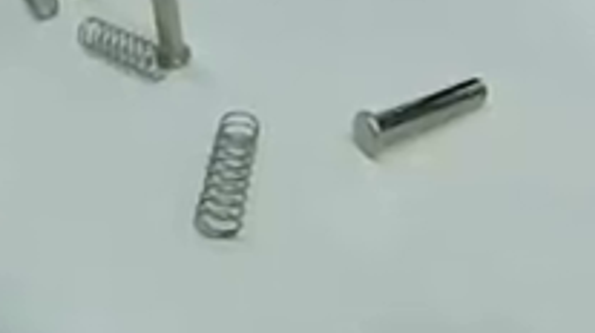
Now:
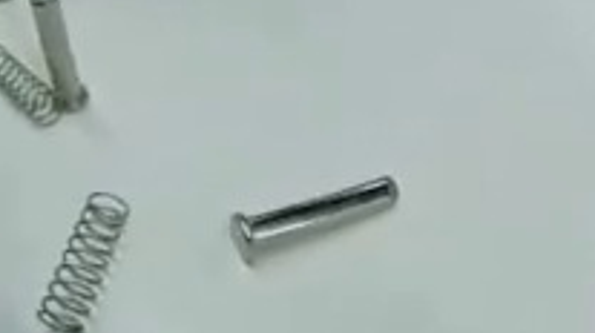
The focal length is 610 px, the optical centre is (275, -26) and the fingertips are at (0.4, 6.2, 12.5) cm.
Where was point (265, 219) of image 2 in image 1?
[388, 116]
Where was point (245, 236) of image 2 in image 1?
[373, 131]
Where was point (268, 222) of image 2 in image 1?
[390, 119]
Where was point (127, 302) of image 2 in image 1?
[271, 203]
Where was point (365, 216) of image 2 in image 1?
[464, 113]
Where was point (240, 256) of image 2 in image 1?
[363, 153]
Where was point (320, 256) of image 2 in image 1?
[433, 148]
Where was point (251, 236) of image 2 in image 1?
[378, 131]
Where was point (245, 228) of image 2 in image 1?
[373, 123]
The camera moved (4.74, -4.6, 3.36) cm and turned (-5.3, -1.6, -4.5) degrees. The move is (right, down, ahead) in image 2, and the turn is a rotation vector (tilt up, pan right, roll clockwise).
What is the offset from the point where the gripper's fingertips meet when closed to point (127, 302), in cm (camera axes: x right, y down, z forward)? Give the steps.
Match in image 1: (271, 203)
Lens distortion: too large to triangulate
Estimated depth ~ 17.3 cm
Right of the camera ~ -4.8 cm
Down from the camera ~ 10.7 cm
From the fingertips = (right, down, depth) - fingertips = (-4.8, 10.7, 17.3) - (0.4, 6.2, 12.5) = (-5.2, 4.5, 4.8) cm
Would closing now pinch that exact spot? no
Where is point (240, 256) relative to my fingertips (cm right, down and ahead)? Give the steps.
Match in image 1: (363, 153)
Lens distortion: too large to triangulate
Estimated depth ~ 19.0 cm
Right of the camera ~ -1.2 cm
Down from the camera ~ 9.5 cm
From the fingertips = (right, down, depth) - fingertips = (-1.2, 9.5, 19.0) - (0.4, 6.2, 12.5) = (-1.6, 3.3, 6.5) cm
Would closing now pinch that exact spot? no
